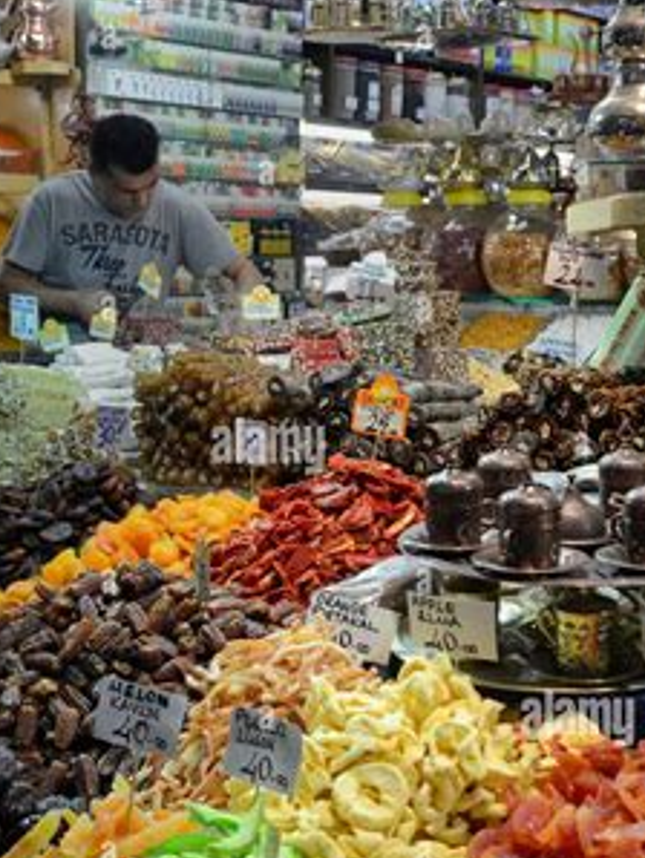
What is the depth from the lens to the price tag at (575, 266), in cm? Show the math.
Edges: (545, 263), (612, 277)
True size parallel to the image plane ~ 22.6 cm
Size in pixels = sqrt((612 - 545)**2 + (277 - 263)**2) = 68 px
Focal length ~ 1550 px
Depth = focal length * true size / size in pixels = 1550 * 22.6 / 68 = 515.1 cm
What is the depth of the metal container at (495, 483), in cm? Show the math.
Edges: (491, 450), (491, 525)
True size parallel to the image plane ~ 12.3 cm
Size in pixels = 525 - 450 = 75 px
Depth = focal length * true size / size in pixels = 1550 * 12.3 / 75 = 254.2 cm
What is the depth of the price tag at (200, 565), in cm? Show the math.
Edges: (201, 538), (201, 599)
True size parallel to the image plane ~ 10.9 cm
Size in pixels = 599 - 538 = 61 px
Depth = focal length * true size / size in pixels = 1550 * 10.9 / 61 = 277.0 cm
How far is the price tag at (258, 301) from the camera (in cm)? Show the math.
Edges: (239, 303), (281, 303)
True size parallel to the image plane ~ 12.2 cm
Size in pixels = 281 - 239 = 42 px
Depth = focal length * true size / size in pixels = 1550 * 12.2 / 42 = 450.2 cm
